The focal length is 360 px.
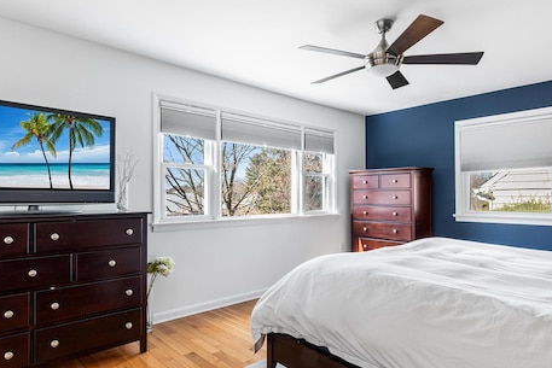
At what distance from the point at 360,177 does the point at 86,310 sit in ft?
11.8

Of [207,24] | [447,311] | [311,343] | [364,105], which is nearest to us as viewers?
[447,311]

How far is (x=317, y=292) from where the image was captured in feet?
6.61

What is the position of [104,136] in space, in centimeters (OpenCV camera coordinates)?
(-131, -36, 283)

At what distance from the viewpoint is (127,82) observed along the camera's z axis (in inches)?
129

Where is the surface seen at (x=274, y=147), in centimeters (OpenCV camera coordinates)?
(-1, -45, 446)

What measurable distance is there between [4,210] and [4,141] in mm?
511

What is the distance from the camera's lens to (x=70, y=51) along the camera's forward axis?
9.73 feet

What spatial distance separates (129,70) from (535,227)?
14.8 feet

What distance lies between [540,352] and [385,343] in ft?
1.97

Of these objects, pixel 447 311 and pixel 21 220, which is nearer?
pixel 447 311

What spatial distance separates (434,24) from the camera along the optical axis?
2007 mm

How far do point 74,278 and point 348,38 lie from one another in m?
2.66

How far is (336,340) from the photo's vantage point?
1.86 metres

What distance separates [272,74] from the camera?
3.71 meters

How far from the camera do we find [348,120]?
17.7 ft

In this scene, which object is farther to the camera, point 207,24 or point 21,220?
point 207,24

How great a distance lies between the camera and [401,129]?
16.8ft

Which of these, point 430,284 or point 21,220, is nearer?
point 430,284

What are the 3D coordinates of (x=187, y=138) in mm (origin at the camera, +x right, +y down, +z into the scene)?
(-902, -471, 3765)

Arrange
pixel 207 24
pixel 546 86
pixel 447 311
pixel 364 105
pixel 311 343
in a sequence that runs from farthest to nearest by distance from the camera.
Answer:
pixel 364 105 > pixel 546 86 > pixel 207 24 > pixel 311 343 > pixel 447 311

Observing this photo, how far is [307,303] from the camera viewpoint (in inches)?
79.6

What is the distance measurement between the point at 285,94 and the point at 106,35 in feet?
6.99
